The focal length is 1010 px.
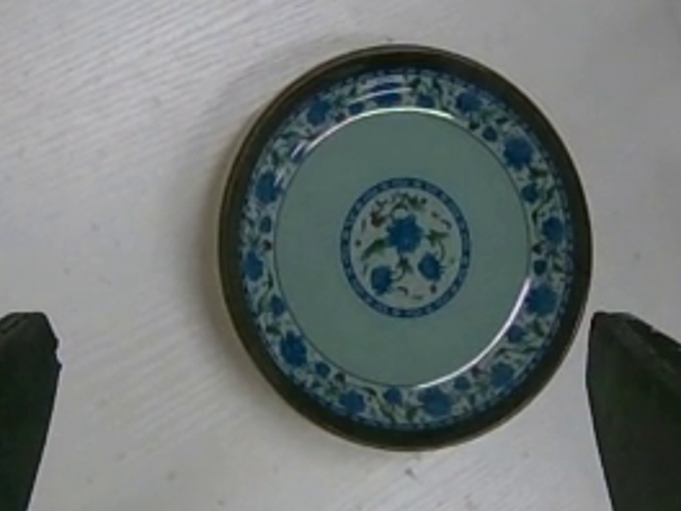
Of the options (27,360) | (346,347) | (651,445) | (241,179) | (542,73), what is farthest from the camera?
(542,73)

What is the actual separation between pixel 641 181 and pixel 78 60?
0.784 ft

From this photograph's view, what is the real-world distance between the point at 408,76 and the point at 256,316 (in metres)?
0.108

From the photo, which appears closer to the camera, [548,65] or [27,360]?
[27,360]

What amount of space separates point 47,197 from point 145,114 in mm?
46

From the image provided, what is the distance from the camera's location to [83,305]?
0.356 m

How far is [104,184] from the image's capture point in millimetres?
360

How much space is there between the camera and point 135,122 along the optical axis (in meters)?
0.364

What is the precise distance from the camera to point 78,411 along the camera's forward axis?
35.4 centimetres

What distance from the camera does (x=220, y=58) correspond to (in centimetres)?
37.5

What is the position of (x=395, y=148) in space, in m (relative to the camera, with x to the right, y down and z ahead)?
(0.021, -0.041, 0.386)

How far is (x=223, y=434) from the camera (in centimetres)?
37.1

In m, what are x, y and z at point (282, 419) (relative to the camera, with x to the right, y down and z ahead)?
(-0.022, 0.061, 0.379)

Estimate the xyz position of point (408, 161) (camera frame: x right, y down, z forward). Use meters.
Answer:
(0.026, -0.036, 0.388)

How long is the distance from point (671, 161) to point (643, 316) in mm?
70

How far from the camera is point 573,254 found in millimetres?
399

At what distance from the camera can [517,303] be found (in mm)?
400

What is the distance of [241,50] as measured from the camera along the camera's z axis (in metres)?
0.377

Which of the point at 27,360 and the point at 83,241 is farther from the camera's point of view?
the point at 83,241

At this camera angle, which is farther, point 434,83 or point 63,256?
point 434,83

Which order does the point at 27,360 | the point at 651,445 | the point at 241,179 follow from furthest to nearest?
the point at 241,179 → the point at 27,360 → the point at 651,445

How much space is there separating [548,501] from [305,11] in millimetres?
220

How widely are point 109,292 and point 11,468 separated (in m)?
0.229
